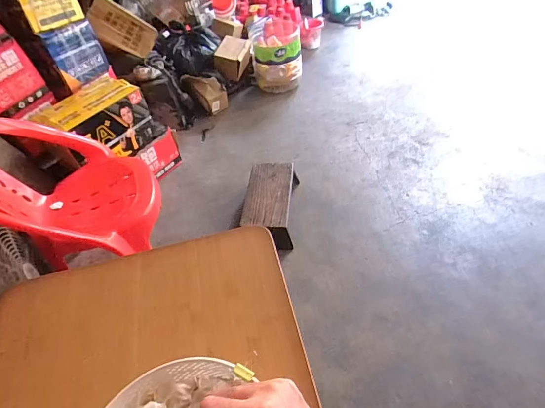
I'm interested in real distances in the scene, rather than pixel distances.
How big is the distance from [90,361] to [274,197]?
79.2 cm

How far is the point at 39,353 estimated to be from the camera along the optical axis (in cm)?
52.8

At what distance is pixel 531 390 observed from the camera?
88.3 centimetres

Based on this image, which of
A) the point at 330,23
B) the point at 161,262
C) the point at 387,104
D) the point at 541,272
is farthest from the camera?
the point at 330,23

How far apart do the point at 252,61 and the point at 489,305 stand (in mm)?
1614

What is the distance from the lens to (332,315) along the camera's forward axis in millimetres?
1016

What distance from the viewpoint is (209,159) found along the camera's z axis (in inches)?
62.62

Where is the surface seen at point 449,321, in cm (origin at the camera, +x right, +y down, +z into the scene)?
(49.4, 32.7, 99.5)

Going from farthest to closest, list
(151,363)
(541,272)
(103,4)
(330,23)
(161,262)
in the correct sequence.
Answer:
(330,23) → (103,4) → (541,272) → (161,262) → (151,363)

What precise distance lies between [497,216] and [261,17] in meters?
1.749

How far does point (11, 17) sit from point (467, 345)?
1.669 metres

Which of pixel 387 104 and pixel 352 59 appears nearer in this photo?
pixel 387 104

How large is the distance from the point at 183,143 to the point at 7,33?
73.9 centimetres

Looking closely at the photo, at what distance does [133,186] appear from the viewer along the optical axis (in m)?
1.087

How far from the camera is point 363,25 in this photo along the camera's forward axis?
2.576 metres

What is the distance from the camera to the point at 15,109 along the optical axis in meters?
1.217

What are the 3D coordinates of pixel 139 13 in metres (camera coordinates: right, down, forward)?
(-0.708, -1.022, 1.907)

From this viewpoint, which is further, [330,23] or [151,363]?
[330,23]

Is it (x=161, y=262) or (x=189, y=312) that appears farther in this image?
(x=161, y=262)

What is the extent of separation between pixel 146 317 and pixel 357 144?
1254mm

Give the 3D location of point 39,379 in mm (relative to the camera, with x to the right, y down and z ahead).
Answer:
(-328, 248, 504)

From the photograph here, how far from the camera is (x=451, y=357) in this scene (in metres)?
0.932

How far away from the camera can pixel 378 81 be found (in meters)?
1.955
